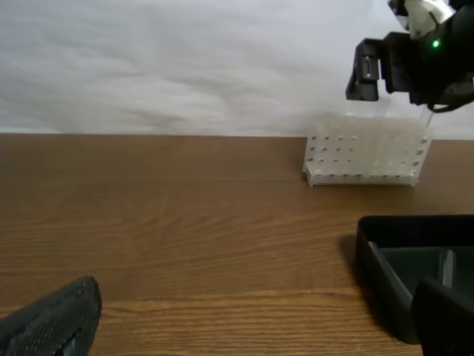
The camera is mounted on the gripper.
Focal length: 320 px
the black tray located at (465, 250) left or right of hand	Right.
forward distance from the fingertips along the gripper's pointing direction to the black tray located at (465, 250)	23.9 centimetres.
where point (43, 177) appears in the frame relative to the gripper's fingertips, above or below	Above.
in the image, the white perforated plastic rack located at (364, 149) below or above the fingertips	Above.
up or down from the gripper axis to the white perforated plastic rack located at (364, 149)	Down.
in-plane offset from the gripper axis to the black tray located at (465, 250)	Right by 24.6 centimetres, then down by 17.1 centimetres.
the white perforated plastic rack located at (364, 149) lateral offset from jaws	Right by 15.3 centimetres.
